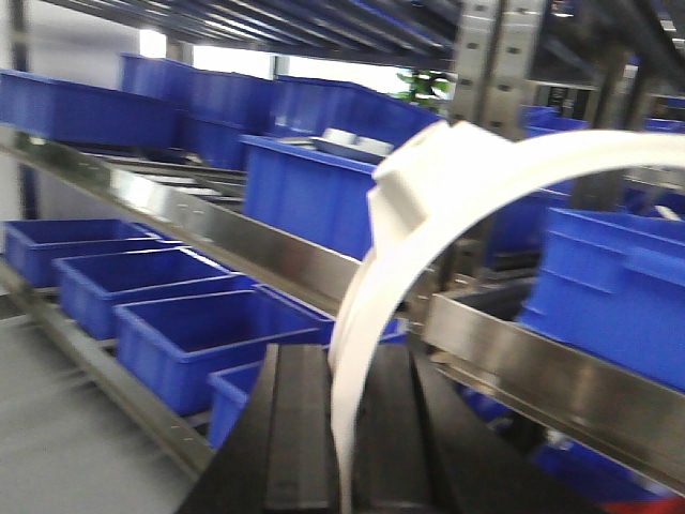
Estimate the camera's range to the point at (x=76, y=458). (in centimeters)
162.3 cm.
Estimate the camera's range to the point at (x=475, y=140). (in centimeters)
10.9 cm.
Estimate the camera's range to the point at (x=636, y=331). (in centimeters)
58.4 cm.
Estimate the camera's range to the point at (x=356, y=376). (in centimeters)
9.8 cm.
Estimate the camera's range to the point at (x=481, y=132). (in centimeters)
11.4 cm.
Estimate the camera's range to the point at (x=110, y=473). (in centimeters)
158.0 cm.
